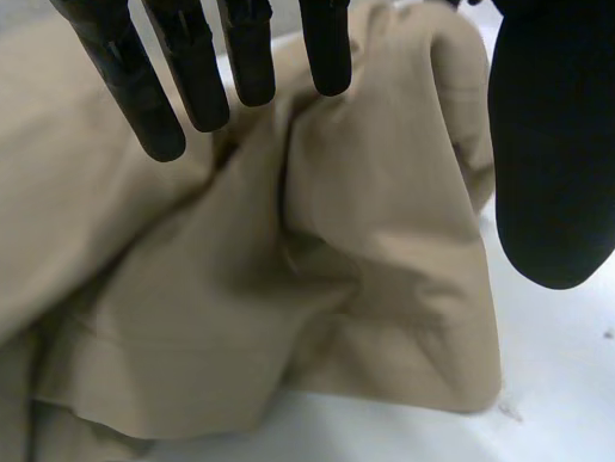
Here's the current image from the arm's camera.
Figure out whether point (26, 11) or point (613, 392) is nearer the camera. Return JSON. -> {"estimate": "point (613, 392)"}
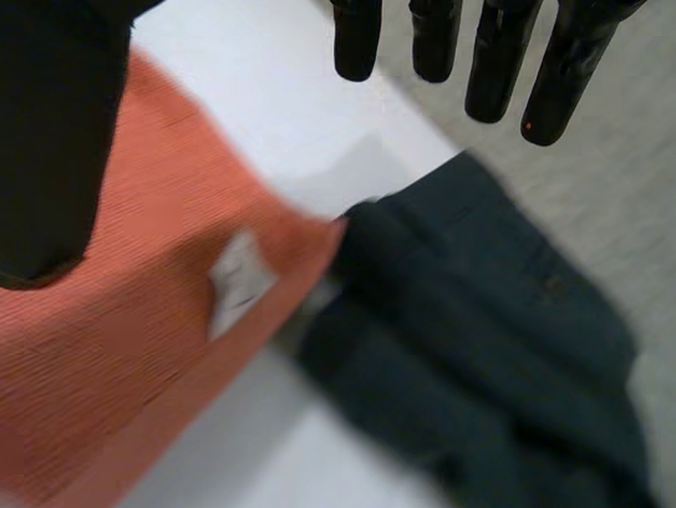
Figure out whether the white tag at (240, 280) or point (672, 16) is nearer the camera. Return JSON. -> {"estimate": "white tag at (240, 280)"}
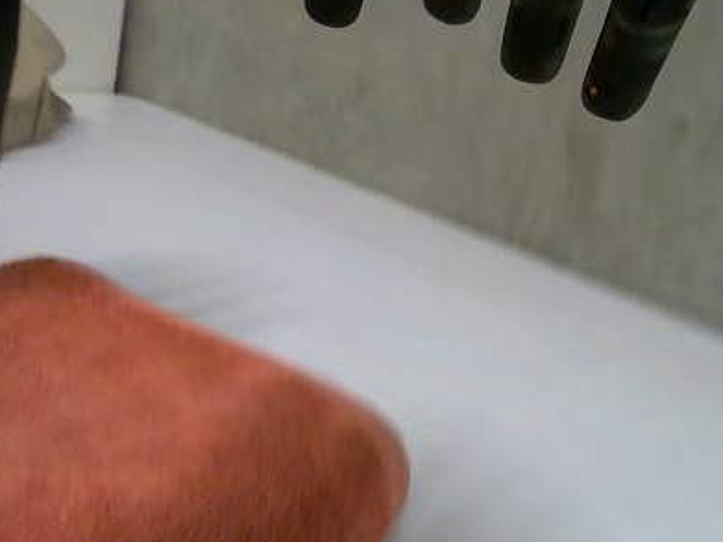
Figure out whether point (662, 230) or point (524, 396) is nearer the camera. Return JSON. -> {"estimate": "point (524, 396)"}
